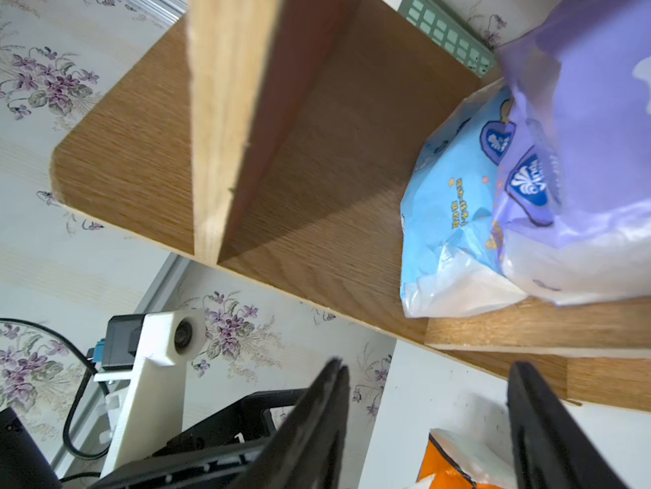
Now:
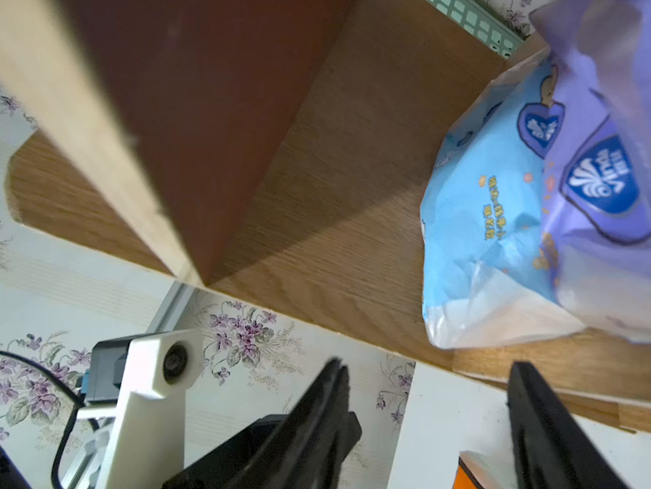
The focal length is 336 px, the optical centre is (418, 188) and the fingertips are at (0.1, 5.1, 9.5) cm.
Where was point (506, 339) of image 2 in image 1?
[468, 311]
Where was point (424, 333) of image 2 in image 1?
[400, 311]
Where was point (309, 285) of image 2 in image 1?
[304, 267]
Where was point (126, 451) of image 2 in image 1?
[139, 410]
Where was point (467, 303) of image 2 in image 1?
[435, 277]
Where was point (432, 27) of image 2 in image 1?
[415, 46]
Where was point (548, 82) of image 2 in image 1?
[507, 105]
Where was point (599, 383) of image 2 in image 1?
[534, 338]
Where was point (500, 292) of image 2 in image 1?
[460, 267]
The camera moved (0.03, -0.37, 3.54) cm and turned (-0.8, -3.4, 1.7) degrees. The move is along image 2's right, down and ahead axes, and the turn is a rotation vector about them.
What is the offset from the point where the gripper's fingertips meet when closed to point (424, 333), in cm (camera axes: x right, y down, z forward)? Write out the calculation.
Same point in image 1: (400, 311)
Lens distortion: small
With the camera's turn undone = (400, 311) rotated by (0.8, 3.4, -1.7) degrees = (424, 306)
Shift in y = 306 - 333 = -27 px
Pixels from centre = 306 - 188 = 118 px
Depth = (focal length × move down - pixels from centre × move ahead) / shift = (336 × (-0.37) - 118 × 3.54) / (-27) = (-124.32 - 417.72) / (-27) = -542.04 / (-27) = 20.1 cm
Right of the camera ≈ 0.3 cm
Down from the camera ≈ 8.1 cm
Offset = (right, down, depth) - fingertips = (0.3, 8.1, 20.1) - (0.1, 5.1, 9.5) = (0.2, 3.0, 10.6) cm
Is that point where the fingertips would close? no
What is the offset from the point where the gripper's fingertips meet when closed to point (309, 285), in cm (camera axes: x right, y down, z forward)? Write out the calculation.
Same point in image 1: (304, 267)
Lens distortion: small
With the camera's turn undone = (304, 267) rotated by (0.8, 3.4, -1.7) degrees = (328, 264)
Shift in y = 264 - 285 = -21 px
Pixels from centre = 264 - 188 = 76 px
Depth = (focal length × move down - pixels from centre × move ahead) / shift = (336 × (-0.37) - 76 × 3.54) / (-21) = (-124.32 - 269.04) / (-21) = -393.36 / (-21) = 18.7 cm
Right of the camera ≈ -6.1 cm
Down from the camera ≈ 5.0 cm
Offset = (right, down, depth) - fingertips = (-6.1, 5.0, 18.7) - (0.1, 5.1, 9.5) = (-6.2, -0.1, 9.2) cm
Is that point where the fingertips would close? no
